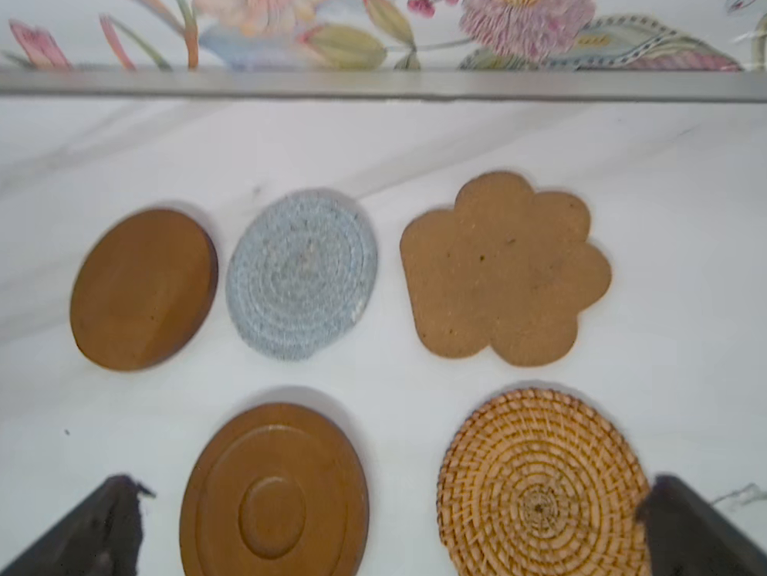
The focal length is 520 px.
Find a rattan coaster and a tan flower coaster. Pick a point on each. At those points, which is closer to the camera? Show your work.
Rattan coaster: pixel (541, 484), depth ~ 26.9 cm
Tan flower coaster: pixel (505, 272), depth ~ 31.5 cm
Depths: 26.9 < 31.5
Closer: rattan coaster
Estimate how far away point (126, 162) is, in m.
0.423
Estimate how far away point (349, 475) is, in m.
0.283
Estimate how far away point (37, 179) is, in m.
0.436
